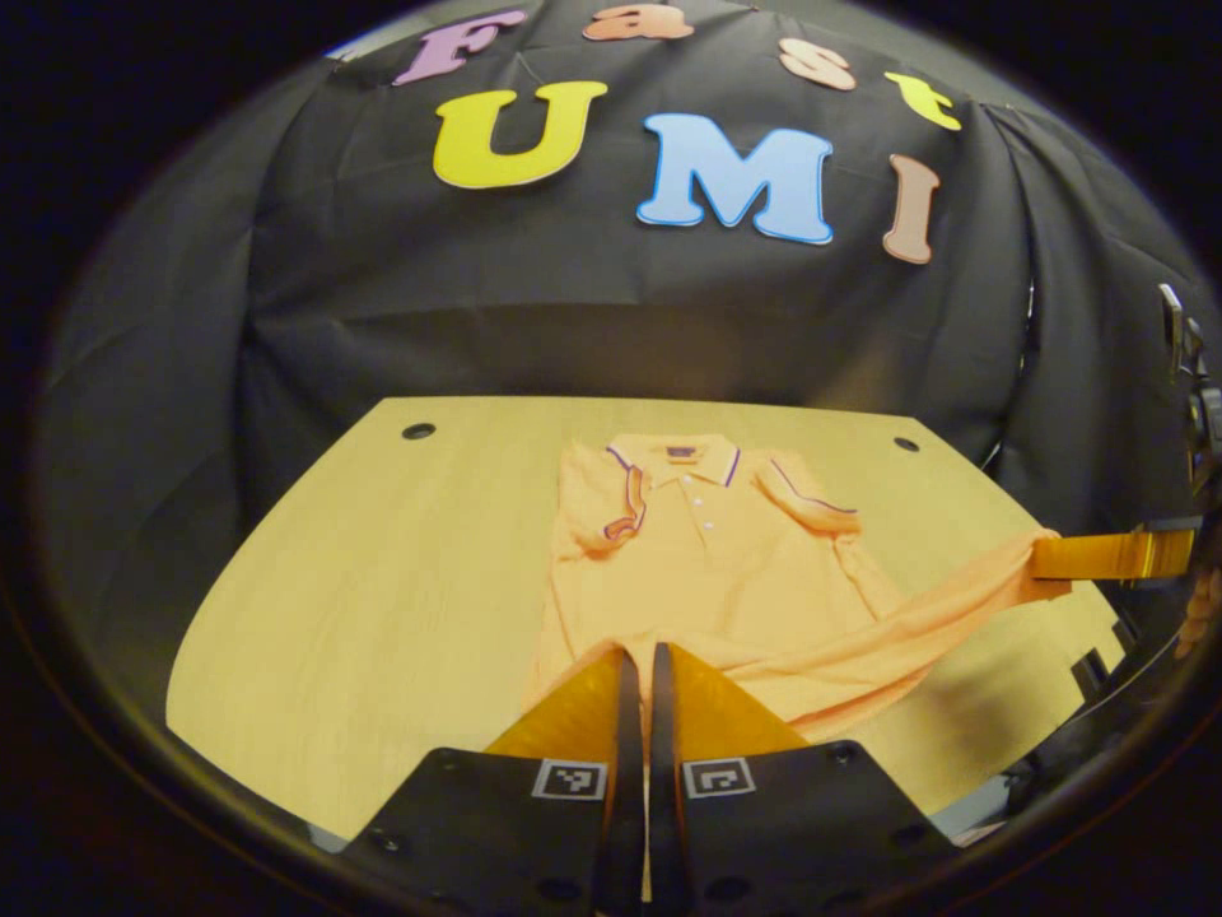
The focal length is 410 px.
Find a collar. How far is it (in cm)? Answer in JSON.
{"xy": [674, 456], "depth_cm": 56.7}
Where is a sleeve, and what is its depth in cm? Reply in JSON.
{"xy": [787, 482], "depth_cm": 48.9}
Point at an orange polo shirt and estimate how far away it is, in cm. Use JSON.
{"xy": [713, 562], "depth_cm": 39.6}
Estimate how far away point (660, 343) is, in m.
0.732
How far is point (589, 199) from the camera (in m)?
0.593
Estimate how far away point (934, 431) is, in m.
0.861
